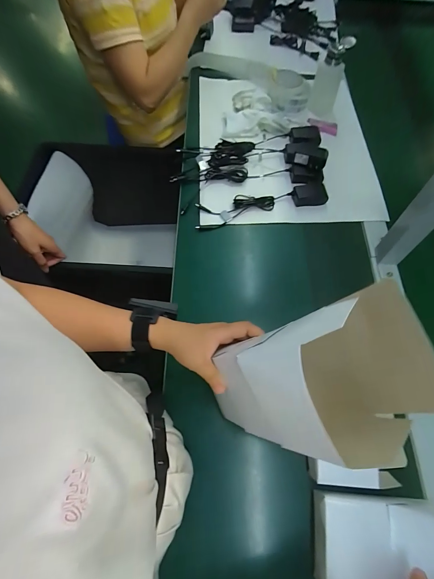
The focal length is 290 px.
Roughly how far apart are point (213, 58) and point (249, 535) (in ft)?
3.642

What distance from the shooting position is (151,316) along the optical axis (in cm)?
36.9

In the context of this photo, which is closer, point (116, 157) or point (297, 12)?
point (116, 157)

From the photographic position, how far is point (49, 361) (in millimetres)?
193

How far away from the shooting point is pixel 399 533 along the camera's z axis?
33.2 centimetres

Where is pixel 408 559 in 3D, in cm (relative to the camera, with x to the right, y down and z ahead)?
(23.5, 33.2, 31.7)

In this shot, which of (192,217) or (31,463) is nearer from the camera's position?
(31,463)

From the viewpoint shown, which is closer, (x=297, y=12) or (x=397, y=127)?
(x=297, y=12)

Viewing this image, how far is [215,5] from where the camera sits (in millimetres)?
747

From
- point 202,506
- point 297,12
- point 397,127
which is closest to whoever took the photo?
point 202,506

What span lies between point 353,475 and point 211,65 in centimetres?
101.1

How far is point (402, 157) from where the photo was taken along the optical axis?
1.404m

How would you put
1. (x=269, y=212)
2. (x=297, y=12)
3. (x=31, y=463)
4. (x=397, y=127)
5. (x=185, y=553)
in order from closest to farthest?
(x=31, y=463)
(x=185, y=553)
(x=269, y=212)
(x=297, y=12)
(x=397, y=127)

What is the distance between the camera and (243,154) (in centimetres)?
68.9

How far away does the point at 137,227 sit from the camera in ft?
3.763

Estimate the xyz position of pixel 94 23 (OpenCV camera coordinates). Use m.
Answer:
(-0.253, -0.552, 0.659)

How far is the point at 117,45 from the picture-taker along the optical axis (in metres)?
0.703

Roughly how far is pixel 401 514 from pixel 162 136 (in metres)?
1.047

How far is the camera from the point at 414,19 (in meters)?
0.991

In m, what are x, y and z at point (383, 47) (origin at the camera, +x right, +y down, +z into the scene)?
(0.592, -0.850, 1.031)

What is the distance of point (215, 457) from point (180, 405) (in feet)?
0.382

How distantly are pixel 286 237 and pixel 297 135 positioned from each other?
27.8 cm

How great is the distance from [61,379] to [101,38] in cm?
78.2
